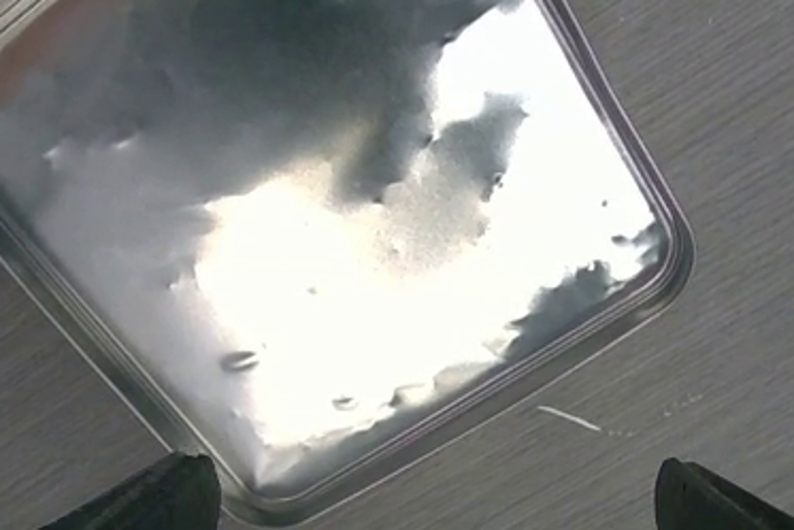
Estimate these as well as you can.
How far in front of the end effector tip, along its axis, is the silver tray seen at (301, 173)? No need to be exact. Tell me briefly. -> Approx. 13 centimetres.
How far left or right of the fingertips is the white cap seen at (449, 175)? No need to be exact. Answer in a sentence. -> This image doesn't seem to have a white cap in it.
